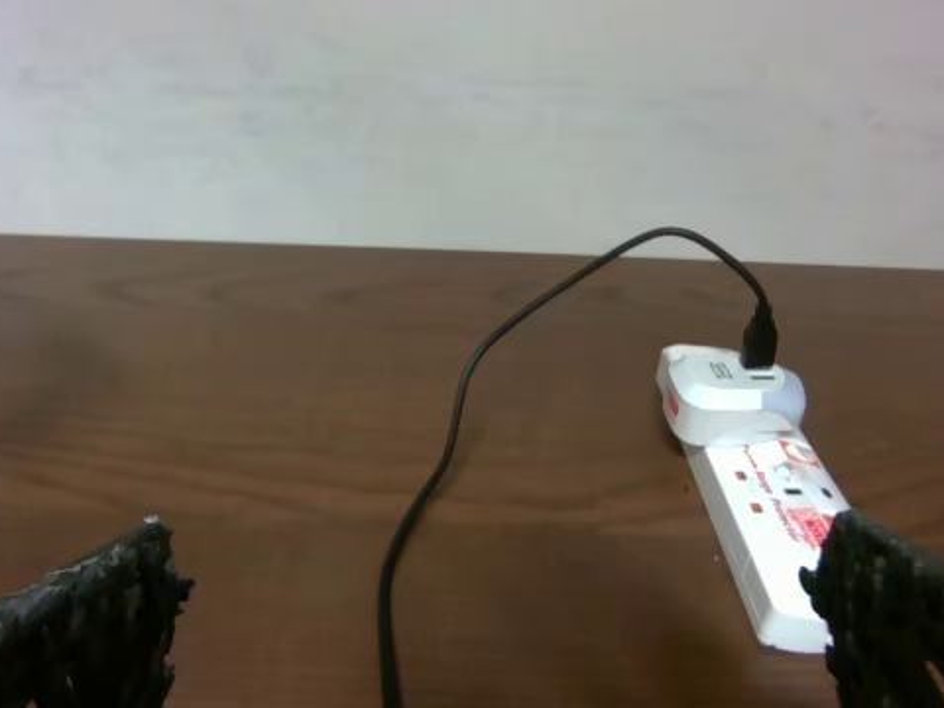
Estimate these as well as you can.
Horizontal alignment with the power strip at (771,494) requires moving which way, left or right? Pretty sure it's right.
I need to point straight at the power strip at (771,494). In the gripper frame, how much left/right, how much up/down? You'd move 0.136 meters right and 0.116 meters down.
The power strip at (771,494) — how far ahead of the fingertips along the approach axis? I'd say 0.176 meters.
